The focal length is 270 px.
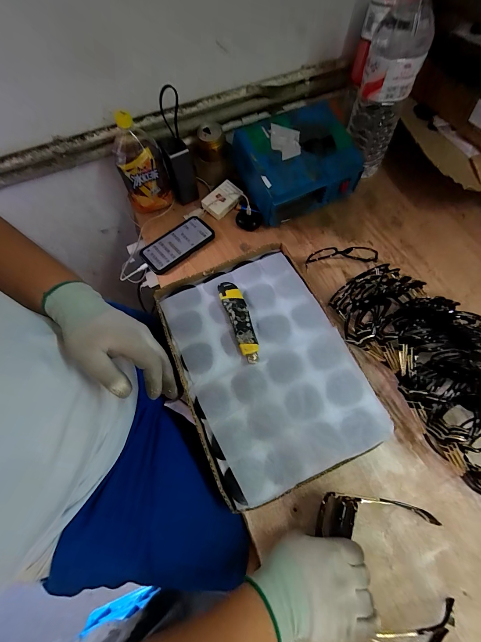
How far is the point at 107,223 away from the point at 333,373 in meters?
0.725

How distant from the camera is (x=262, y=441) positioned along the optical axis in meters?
0.405

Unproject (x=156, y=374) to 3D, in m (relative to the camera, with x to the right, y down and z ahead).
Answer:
(-0.096, 0.061, 0.313)

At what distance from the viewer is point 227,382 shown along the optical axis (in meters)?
0.457

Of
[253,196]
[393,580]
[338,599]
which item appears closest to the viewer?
[338,599]

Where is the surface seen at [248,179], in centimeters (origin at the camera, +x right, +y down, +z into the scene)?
(1.8, -33.1, 63.9)

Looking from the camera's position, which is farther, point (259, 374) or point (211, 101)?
point (211, 101)

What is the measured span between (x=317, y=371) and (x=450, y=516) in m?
0.276

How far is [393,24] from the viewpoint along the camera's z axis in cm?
49.7

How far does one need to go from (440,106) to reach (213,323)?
2.420 feet

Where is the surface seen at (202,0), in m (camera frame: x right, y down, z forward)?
(-0.066, -0.560, 0.479)

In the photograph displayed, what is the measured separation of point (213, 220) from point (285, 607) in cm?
67.0

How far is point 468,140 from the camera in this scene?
0.606m

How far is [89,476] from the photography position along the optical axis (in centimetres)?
37.3

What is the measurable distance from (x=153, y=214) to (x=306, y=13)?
46.1cm

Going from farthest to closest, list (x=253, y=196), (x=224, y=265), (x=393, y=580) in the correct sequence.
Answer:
(x=253, y=196)
(x=224, y=265)
(x=393, y=580)

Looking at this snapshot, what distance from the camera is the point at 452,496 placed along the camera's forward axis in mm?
411

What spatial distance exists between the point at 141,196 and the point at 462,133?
0.733m

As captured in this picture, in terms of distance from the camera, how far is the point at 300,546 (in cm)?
33.2

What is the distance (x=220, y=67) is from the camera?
0.623 metres

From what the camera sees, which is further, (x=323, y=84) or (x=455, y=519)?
(x=323, y=84)

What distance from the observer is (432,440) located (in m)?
0.437

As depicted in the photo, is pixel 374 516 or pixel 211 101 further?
pixel 211 101
